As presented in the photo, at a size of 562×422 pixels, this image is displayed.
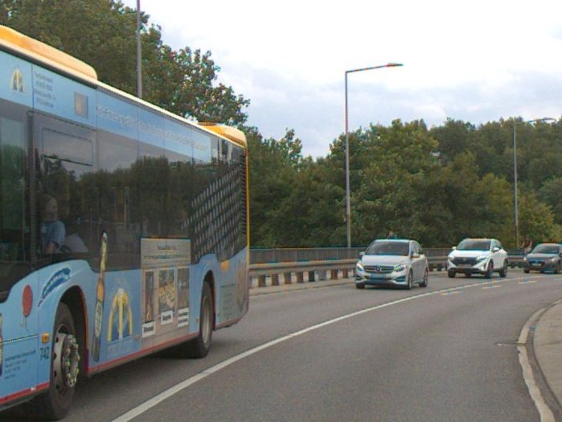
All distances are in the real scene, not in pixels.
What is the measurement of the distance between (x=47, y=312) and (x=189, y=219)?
6474mm

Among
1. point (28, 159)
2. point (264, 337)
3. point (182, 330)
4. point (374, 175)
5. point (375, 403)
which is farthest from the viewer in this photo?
point (374, 175)

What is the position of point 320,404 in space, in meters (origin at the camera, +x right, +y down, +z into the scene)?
(0.37, 1.72, 12.13)

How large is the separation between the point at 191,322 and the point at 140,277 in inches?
98.5

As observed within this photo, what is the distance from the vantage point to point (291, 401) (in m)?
12.3

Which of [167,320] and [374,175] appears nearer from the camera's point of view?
[167,320]

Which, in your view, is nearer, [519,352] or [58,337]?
[58,337]

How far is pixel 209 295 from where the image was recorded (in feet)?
54.6

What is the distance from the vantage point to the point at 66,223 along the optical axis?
1141 cm

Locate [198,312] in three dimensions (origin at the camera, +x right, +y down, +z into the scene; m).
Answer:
(-1.00, 1.20, 16.06)

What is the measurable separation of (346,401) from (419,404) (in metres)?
0.71

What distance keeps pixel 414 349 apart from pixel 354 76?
39753mm

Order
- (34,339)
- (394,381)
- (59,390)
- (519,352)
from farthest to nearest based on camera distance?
(519,352), (394,381), (59,390), (34,339)

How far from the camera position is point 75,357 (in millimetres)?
11350

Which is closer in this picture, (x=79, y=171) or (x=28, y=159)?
(x=28, y=159)

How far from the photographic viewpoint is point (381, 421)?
36.2 feet

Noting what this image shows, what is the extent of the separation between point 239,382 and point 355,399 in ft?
5.57

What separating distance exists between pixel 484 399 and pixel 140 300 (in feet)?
11.8

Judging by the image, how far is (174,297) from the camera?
582 inches

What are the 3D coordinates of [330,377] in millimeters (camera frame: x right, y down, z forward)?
(556, 1796, 14699)

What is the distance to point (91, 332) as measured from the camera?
11726 millimetres

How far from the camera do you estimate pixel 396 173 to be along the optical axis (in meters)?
79.6

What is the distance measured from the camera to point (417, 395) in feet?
42.9
